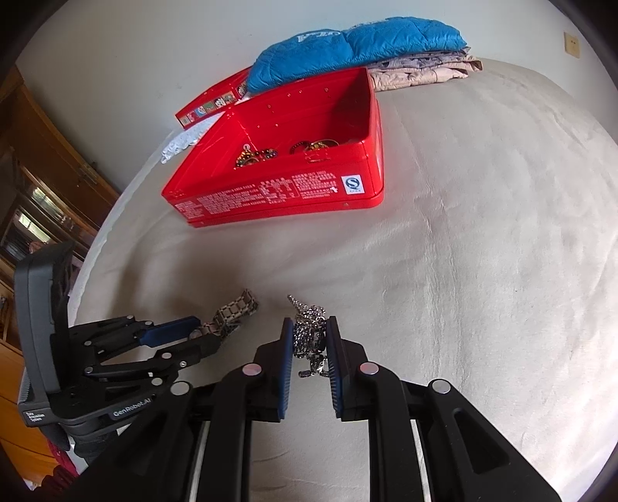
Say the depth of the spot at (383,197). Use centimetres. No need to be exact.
approximately 20 centimetres
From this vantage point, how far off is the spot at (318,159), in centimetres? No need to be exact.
approximately 17 centimetres
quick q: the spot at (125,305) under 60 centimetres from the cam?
yes
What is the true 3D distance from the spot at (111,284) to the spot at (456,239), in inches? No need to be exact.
approximately 20 inches
